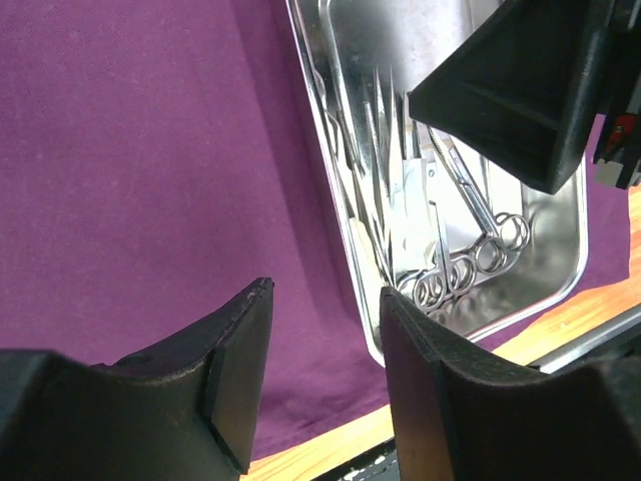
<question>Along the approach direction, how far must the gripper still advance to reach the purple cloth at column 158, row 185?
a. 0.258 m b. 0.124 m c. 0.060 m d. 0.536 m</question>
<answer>c</answer>
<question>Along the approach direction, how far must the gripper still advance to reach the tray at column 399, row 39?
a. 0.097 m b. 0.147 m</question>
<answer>b</answer>
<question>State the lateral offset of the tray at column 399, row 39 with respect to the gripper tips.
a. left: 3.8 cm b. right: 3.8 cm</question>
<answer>b</answer>
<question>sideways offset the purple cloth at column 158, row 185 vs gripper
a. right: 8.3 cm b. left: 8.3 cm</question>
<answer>b</answer>
